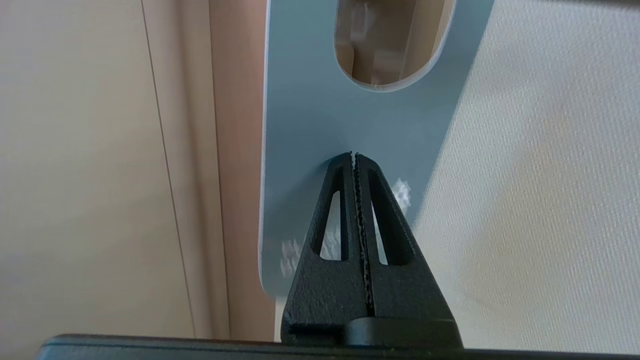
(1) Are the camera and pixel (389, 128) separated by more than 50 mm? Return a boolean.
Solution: true
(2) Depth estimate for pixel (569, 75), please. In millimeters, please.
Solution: Close to 116 mm.
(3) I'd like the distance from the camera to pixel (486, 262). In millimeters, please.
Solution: It's roughly 166 mm from the lens.
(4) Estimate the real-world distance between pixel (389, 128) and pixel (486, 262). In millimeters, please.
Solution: About 94 mm, straight-line.
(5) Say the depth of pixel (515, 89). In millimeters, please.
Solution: Roughly 130 mm.
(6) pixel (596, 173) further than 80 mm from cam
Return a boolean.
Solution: true
